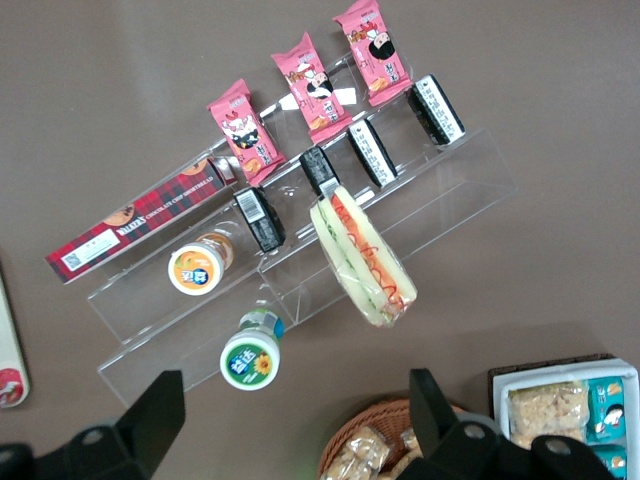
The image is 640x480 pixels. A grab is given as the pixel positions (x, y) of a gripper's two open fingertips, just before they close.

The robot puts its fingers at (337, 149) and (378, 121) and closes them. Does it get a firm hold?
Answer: Yes

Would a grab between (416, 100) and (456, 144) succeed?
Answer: No

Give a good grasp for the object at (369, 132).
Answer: [[411, 157], [424, 180]]

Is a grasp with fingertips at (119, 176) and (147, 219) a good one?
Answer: No

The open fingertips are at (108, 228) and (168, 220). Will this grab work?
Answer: No

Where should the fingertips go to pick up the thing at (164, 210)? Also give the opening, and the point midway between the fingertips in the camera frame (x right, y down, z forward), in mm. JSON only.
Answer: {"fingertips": [[131, 198], [159, 241]], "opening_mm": 64, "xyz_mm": [-227, -26, 487]}

